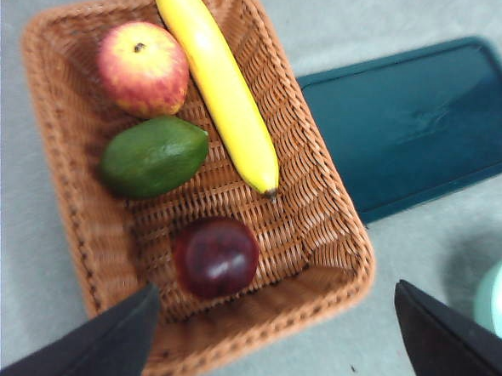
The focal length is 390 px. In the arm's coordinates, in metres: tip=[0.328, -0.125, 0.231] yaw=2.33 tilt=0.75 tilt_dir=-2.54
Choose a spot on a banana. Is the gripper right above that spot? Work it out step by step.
Banana: at (221, 82)
Spot straight below the gripper: (249, 326)
Gap right in the picture ~ -0.027 m
Gap up in the picture ~ 0.191 m
Picture right, in the arm's axes = (cos(yaw), sin(yaw)) = (cos(2.33), sin(2.33)) = (-0.688, 0.725)
Picture up, in the arm's axes = (-sin(yaw), cos(yaw)) = (-0.725, -0.688)
Move = gap right * picture right + gap up * picture up = -0.027 * (-0.688, 0.725) + 0.191 * (-0.725, -0.688) = (-0.120, -0.151) m
Goal = tip + move = (0.328, -0.125) + (-0.120, -0.151) = (0.208, -0.276) m
Distance to move = sqrt((-0.120)**2 + (-0.151)**2) = 0.193 m
Lined up (within 0.02 m)? 0.193 >= 0.02, so no
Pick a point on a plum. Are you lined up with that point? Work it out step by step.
Plum: at (216, 257)
Spot straight below the gripper: (249, 326)
Gap right in the picture ~ -0.023 m
Gap up in the picture ~ 0.044 m
Picture right, in the arm's axes = (cos(yaw), sin(yaw)) = (cos(2.33), sin(2.33)) = (-0.688, 0.725)
Picture up, in the arm's axes = (-sin(yaw), cos(yaw)) = (-0.725, -0.688)
Move = gap right * picture right + gap up * picture up = -0.023 * (-0.688, 0.725) + 0.044 * (-0.725, -0.688) = (-0.016, -0.047) m
Goal = tip + move = (0.328, -0.125) + (-0.016, -0.047) = (0.312, -0.172) m
Distance to move = sqrt((-0.016)**2 + (-0.047)**2) = 0.050 m
Lined up (within 0.02 m)? 0.050 >= 0.02, so no
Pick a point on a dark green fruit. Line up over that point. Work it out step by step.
Dark green fruit: at (153, 156)
Spot straight below the gripper: (249, 326)
Gap right in the picture ~ -0.072 m
Gap up in the picture ~ 0.118 m
Picture right, in the arm's axes = (cos(yaw), sin(yaw)) = (cos(2.33), sin(2.33)) = (-0.688, 0.725)
Picture up, in the arm's axes = (-sin(yaw), cos(yaw)) = (-0.725, -0.688)
Move = gap right * picture right + gap up * picture up = -0.072 * (-0.688, 0.725) + 0.118 * (-0.725, -0.688) = (-0.036, -0.133) m
Goal = tip + move = (0.328, -0.125) + (-0.036, -0.133) = (0.292, -0.258) m
Distance to move = sqrt((-0.036)**2 + (-0.133)**2) = 0.138 m
Already lined up (within 0.02 m)? 0.138 >= 0.02, so no
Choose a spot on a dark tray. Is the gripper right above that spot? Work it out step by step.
Dark tray: at (416, 123)
Spot straight below the gripper: (249, 326)
Gap right in the picture ~ 0.176 m
Gap up in the picture ~ 0.208 m
Picture right, in the arm's axes = (cos(yaw), sin(yaw)) = (cos(2.33), sin(2.33)) = (-0.688, 0.725)
Picture up, in the arm's axes = (-sin(yaw), cos(yaw)) = (-0.725, -0.688)
Move = gap right * picture right + gap up * picture up = 0.176 * (-0.688, 0.725) + 0.208 * (-0.725, -0.688) = (-0.272, -0.016) m
Goal = tip + move = (0.328, -0.125) + (-0.272, -0.016) = (0.056, -0.141) m
Distance to move = sqrt((-0.272)**2 + (-0.016)**2) = 0.272 m
Lined up (within 0.02 m)? 0.272 >= 0.02, so no
